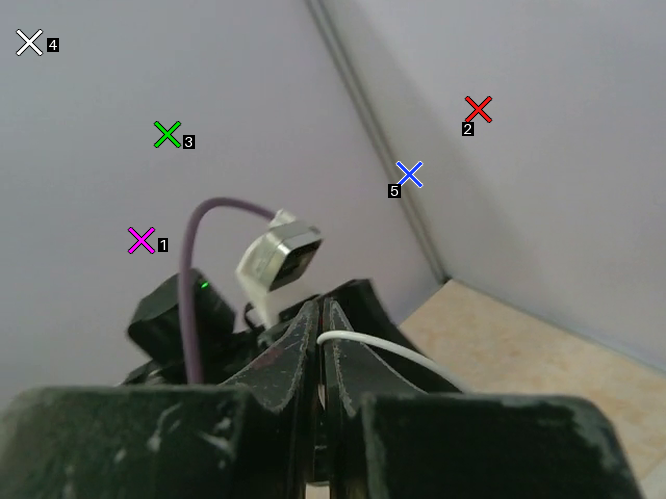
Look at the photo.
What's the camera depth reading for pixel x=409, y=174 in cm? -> 87.6 cm
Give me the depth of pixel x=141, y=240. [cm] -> 70.3 cm
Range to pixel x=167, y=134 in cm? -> 67.6 cm
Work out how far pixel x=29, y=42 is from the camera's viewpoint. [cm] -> 56.4 cm
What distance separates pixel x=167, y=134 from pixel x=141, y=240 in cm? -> 18.7 cm
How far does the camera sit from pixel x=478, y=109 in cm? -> 60.2 cm
